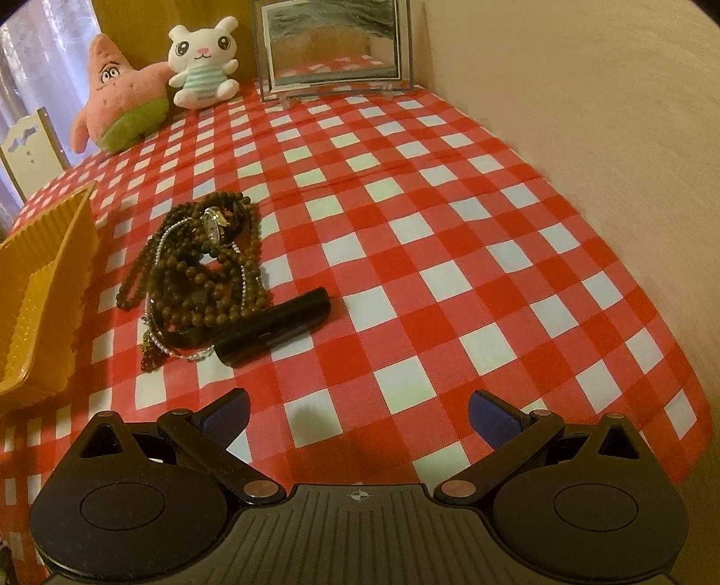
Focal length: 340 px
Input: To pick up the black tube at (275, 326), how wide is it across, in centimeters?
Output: 2 cm
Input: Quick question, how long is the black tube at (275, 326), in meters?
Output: 0.08 m
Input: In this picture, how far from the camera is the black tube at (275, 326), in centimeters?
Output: 20 cm
